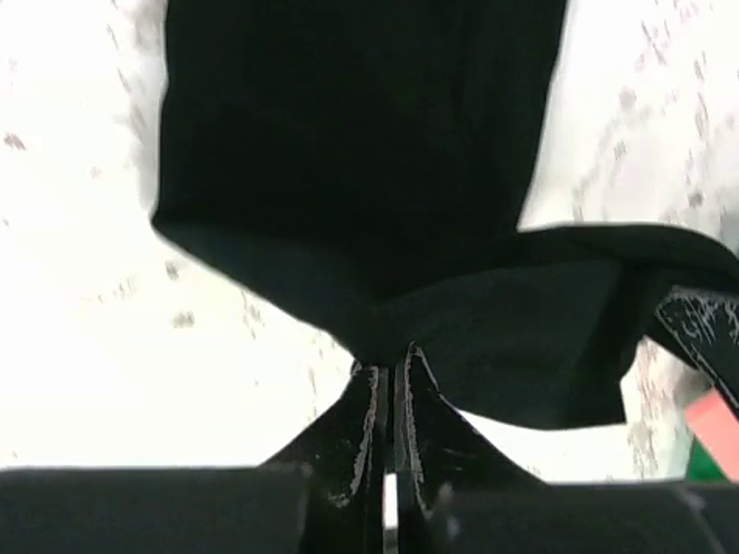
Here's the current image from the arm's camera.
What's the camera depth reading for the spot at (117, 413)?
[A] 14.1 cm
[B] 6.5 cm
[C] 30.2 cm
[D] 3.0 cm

[C]

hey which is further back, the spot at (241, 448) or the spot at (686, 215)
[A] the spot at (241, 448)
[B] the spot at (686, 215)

[B]

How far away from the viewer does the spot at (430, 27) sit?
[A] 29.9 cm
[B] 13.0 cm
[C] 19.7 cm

[A]

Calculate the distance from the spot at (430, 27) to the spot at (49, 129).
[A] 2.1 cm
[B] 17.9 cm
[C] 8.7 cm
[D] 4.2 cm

[B]

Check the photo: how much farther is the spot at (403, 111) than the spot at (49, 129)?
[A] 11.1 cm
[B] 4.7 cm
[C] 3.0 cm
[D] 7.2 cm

[B]

